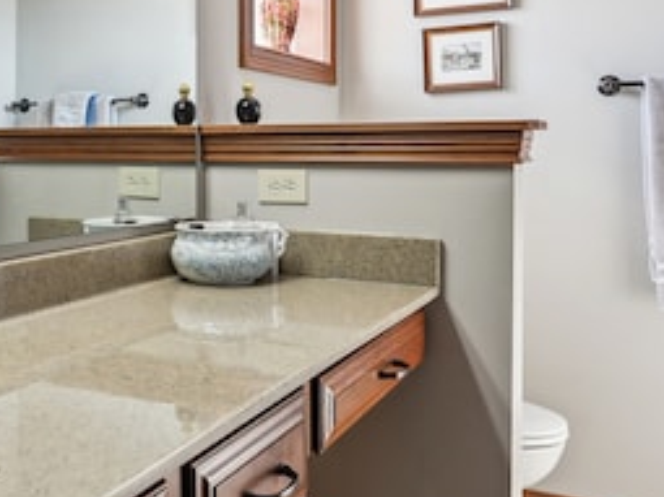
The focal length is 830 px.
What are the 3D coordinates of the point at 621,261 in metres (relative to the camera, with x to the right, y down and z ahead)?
(0.89, 0.03, 2.86)

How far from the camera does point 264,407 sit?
106cm

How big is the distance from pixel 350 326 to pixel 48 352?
520 mm

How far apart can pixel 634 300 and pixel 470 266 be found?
3.95ft

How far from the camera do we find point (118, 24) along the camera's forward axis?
1769 millimetres

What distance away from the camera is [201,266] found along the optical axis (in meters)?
1.79

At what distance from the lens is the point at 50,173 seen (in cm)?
159

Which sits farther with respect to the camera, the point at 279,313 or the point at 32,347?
the point at 279,313

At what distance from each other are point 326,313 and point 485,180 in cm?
48

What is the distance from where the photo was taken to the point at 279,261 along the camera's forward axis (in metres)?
1.96

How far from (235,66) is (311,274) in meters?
0.69

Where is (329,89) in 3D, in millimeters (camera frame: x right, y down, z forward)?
(-19, -582, 3041)

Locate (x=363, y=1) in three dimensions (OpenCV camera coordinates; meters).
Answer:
(0.11, -0.92, 3.08)

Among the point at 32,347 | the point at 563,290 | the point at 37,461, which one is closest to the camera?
the point at 37,461

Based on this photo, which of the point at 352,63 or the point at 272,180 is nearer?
the point at 272,180

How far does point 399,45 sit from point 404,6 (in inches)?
5.6

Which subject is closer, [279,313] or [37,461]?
[37,461]

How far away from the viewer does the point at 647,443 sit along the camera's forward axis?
288 cm

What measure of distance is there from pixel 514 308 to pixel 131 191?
87 centimetres

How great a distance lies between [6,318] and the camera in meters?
1.38

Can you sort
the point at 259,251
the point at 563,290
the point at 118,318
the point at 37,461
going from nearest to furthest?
the point at 37,461, the point at 118,318, the point at 259,251, the point at 563,290

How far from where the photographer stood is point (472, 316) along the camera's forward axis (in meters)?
1.86

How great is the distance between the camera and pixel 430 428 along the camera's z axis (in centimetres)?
192
